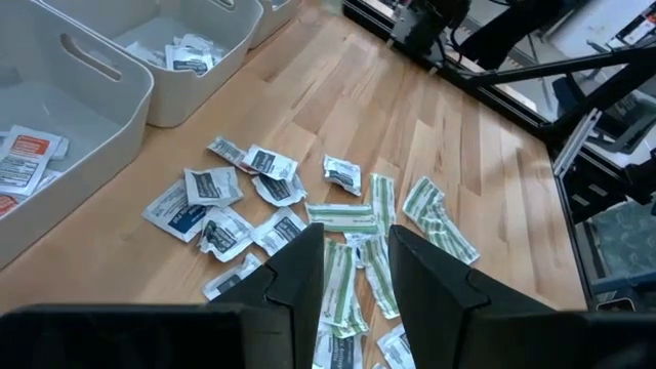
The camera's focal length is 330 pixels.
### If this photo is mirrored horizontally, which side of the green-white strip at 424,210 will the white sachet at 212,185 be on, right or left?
right

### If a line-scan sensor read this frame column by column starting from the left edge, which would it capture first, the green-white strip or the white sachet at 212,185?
the white sachet

